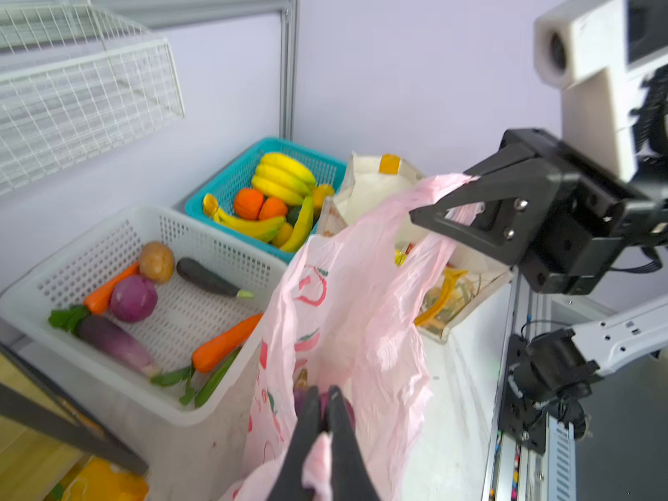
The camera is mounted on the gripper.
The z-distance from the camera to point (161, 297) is 52 centimetres.
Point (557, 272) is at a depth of 17 centimetres.
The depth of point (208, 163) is 66 centimetres.
